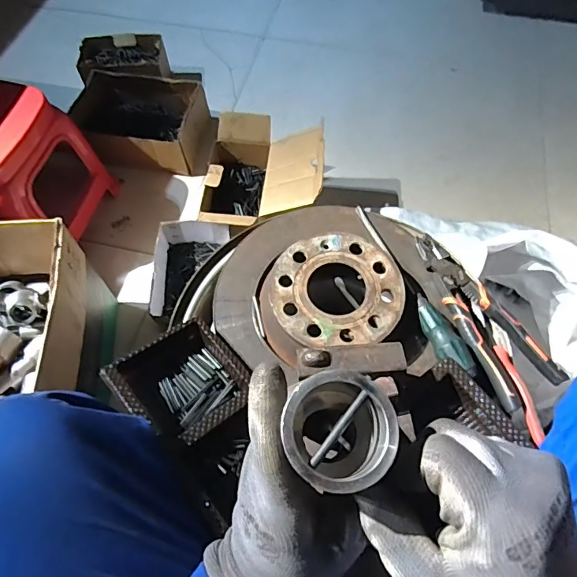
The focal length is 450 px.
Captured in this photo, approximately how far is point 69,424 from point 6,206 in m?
0.558

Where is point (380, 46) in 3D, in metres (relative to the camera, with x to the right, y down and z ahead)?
(0.259, -0.682, 1.271)

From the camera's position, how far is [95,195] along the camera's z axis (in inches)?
37.00

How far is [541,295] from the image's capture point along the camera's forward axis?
772 mm

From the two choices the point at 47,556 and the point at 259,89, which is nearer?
the point at 47,556

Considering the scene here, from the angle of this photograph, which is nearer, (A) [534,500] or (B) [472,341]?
(A) [534,500]

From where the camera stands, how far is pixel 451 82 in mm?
1203

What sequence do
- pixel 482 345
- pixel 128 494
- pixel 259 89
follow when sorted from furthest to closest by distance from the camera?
pixel 259 89 > pixel 482 345 > pixel 128 494

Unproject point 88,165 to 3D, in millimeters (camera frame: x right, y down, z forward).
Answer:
(-399, -245, 898)

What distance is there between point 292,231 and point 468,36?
3.658 ft

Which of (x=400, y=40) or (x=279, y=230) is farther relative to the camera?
(x=400, y=40)

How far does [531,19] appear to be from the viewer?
131.8cm

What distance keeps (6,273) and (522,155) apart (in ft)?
3.720

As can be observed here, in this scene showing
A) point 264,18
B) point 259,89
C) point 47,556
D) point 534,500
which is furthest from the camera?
point 264,18

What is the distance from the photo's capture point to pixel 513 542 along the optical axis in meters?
0.172

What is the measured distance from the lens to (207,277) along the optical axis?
0.547 metres

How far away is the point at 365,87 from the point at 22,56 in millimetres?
915

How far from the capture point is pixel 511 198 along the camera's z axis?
1034 millimetres

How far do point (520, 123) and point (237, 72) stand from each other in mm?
744

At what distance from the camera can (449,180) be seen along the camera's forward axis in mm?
1068

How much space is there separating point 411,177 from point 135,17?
3.044ft

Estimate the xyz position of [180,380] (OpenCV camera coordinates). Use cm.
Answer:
(-11.6, 9.8, 48.0)

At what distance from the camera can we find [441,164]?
3.569 feet
